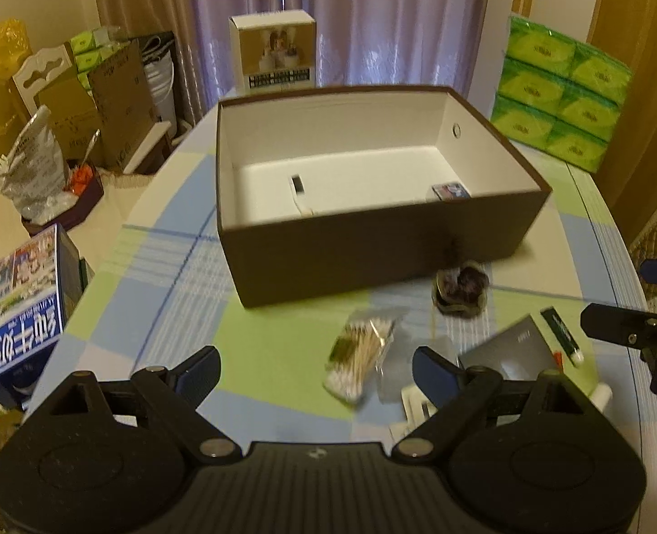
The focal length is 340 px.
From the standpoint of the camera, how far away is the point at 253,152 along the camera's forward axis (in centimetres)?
46.4

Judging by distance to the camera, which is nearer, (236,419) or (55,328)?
(236,419)

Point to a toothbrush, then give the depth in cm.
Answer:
(298, 192), 44.7 cm

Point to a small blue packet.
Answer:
(450, 191)

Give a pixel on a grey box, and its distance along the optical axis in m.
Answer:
[508,346], 0.259 m

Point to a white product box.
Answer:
(274, 52)

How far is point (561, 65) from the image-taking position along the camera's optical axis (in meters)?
0.422

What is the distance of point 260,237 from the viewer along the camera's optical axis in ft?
0.857

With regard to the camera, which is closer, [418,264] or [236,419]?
[236,419]

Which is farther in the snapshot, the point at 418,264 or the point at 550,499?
the point at 418,264

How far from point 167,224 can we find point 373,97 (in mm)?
333

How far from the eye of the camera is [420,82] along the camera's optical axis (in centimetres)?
131.6

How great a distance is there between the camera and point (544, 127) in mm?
525

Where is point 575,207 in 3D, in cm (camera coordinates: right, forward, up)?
(43.1, 46.8, 10.3)

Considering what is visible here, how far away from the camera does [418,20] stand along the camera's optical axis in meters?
1.095

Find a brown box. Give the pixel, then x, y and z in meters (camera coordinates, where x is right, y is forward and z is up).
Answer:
(364,260), at (0.034, 0.318, 0.006)

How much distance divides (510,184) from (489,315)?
6.51 inches

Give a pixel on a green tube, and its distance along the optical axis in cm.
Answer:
(562, 335), 31.9 cm

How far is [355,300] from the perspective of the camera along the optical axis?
0.355m

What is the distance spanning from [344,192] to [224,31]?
4.387 feet

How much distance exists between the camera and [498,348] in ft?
0.861

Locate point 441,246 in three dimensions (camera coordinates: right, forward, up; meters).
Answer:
(0.115, 0.331, 0.021)

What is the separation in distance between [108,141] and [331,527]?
1216 mm
